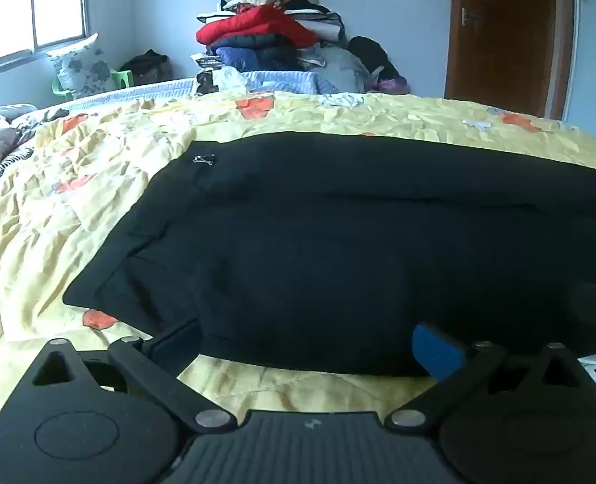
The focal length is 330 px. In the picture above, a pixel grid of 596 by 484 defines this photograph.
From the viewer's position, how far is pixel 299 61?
1830 mm

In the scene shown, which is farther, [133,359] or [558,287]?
[558,287]

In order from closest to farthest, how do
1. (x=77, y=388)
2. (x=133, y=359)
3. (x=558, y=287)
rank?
(x=77, y=388), (x=133, y=359), (x=558, y=287)

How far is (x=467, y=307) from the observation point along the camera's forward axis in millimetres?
197

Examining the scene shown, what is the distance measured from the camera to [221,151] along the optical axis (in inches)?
16.64

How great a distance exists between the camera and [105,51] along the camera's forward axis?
209.6 cm

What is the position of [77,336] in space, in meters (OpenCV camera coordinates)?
(-0.154, 0.065, 0.189)

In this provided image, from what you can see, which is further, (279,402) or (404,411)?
(279,402)

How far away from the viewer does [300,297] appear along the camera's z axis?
0.21 metres

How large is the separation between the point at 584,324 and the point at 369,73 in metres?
2.15

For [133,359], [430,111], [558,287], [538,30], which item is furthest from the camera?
[538,30]

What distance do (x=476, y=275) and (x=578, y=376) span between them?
0.17 m

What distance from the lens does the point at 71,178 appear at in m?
0.42

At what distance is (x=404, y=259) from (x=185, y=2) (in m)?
2.96

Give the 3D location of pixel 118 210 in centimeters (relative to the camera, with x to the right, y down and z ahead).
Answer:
(-19.8, -3.4, 32.9)

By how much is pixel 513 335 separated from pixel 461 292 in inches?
1.90

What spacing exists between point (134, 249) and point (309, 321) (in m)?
0.16

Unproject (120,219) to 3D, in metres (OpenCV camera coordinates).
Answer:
(-0.182, -0.023, 0.307)

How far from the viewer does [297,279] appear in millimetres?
226

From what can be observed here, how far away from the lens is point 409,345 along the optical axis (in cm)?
17.3

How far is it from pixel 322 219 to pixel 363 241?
4.4 centimetres

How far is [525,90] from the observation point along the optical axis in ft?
6.51

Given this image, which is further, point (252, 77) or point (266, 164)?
point (252, 77)
